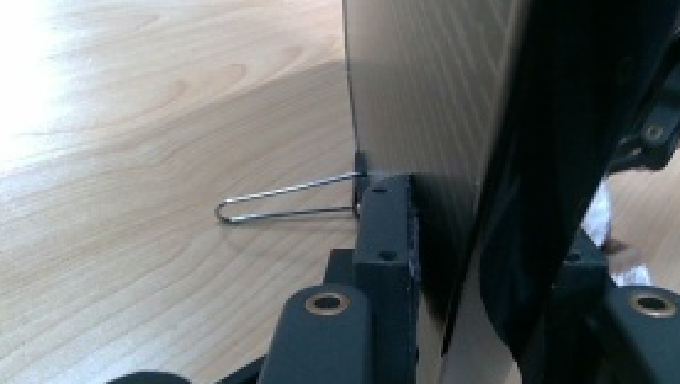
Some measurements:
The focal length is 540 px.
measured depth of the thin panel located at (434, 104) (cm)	8.9
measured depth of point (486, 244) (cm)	6.8
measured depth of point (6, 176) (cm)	25.0
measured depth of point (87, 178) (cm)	26.0
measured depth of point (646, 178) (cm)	38.9
